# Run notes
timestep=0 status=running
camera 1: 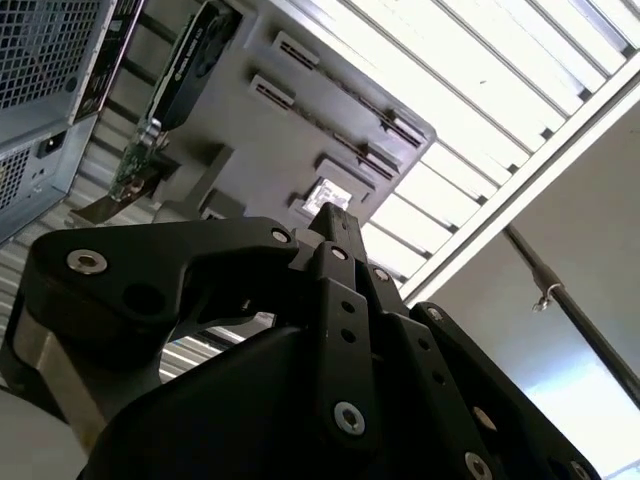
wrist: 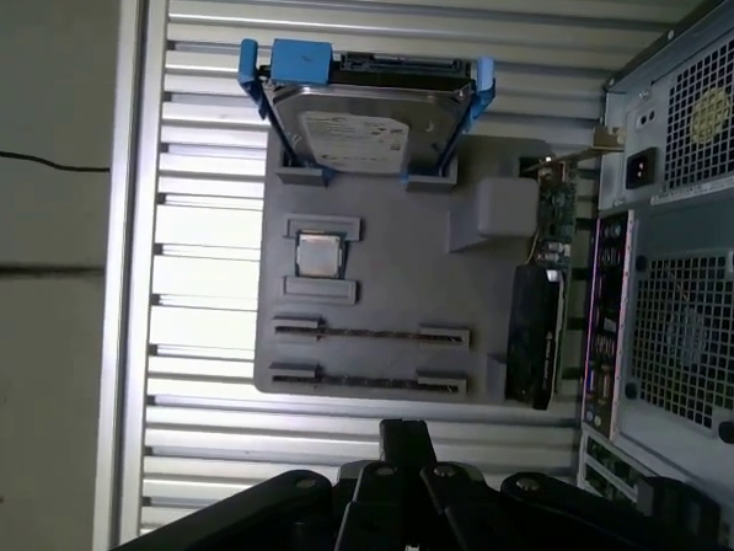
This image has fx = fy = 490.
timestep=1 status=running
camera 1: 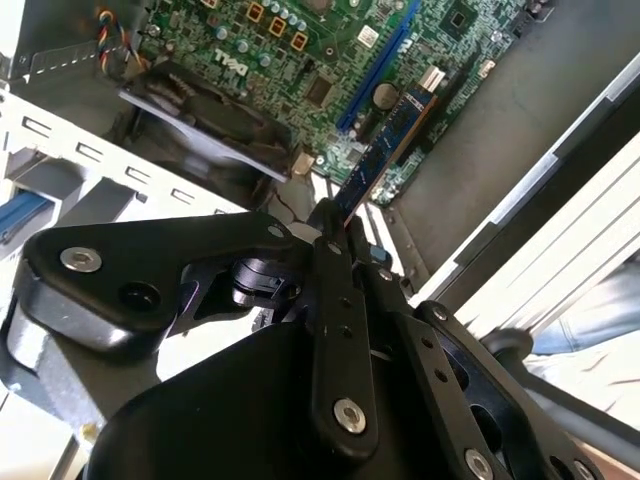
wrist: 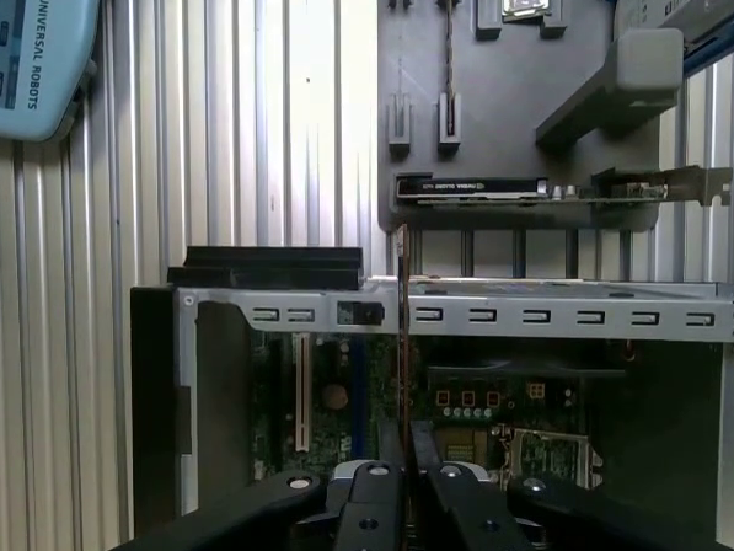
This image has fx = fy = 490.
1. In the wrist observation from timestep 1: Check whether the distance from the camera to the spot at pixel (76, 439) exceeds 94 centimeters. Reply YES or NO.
NO
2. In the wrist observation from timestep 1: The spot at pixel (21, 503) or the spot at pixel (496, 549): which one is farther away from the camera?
spot at pixel (21, 503)
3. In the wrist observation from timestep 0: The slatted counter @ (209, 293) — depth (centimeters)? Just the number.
37.8
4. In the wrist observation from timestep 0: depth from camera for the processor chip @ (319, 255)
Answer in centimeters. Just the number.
36.4
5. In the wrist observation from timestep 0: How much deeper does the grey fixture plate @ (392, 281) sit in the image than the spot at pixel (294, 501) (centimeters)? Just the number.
27.1
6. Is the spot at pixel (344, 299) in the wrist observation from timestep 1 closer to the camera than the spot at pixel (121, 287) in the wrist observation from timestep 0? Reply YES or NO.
YES
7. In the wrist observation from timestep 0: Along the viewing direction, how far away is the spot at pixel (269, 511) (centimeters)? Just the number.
9.6
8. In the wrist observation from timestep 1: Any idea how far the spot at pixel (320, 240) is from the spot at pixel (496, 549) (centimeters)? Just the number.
30.7
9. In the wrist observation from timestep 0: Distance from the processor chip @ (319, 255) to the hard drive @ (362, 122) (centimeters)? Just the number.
12.6
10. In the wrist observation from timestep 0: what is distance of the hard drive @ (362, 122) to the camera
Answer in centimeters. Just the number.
26.3
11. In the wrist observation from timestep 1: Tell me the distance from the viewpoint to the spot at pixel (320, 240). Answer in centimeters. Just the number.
37.3
